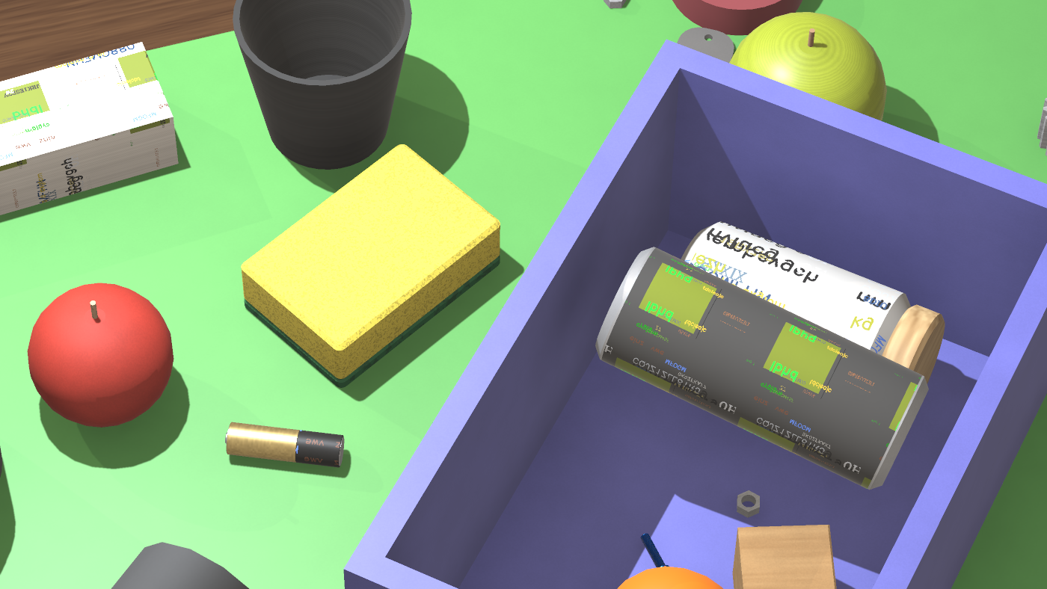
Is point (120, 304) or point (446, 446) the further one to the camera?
point (120, 304)

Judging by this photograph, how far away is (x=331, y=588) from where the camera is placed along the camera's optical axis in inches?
59.83

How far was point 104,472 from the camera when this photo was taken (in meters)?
1.55

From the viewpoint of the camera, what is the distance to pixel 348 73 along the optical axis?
1.68 m

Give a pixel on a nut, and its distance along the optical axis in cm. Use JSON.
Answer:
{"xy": [748, 498], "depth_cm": 154.2}

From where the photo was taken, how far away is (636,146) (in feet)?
4.97

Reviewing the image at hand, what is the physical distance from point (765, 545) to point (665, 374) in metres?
0.08

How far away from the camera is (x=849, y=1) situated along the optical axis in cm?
171.5

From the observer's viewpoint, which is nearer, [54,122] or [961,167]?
[961,167]

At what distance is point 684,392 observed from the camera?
4.887 feet

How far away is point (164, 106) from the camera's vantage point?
1.63 metres

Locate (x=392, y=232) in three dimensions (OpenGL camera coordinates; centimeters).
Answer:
(-5.9, 2.8, -159.1)

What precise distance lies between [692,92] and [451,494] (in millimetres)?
220

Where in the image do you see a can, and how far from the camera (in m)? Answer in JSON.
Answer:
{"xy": [760, 367], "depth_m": 1.473}

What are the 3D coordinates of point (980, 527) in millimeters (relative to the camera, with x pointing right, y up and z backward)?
(198, -101, -1540)

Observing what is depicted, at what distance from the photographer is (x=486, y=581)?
1519 millimetres

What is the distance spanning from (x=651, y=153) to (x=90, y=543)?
0.970 feet

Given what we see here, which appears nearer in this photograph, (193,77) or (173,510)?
(173,510)

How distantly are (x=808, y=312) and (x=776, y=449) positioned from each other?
71 mm
